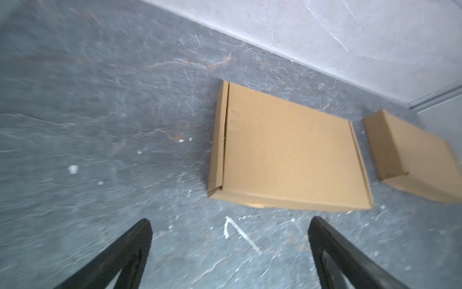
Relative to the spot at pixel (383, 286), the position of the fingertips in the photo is higher.
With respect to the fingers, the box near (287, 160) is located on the right.
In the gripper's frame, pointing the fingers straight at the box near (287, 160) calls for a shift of 9.0 cm right and 5.3 cm down.
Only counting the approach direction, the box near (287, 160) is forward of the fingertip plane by 14.5 cm.
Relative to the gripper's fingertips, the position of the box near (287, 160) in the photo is higher.
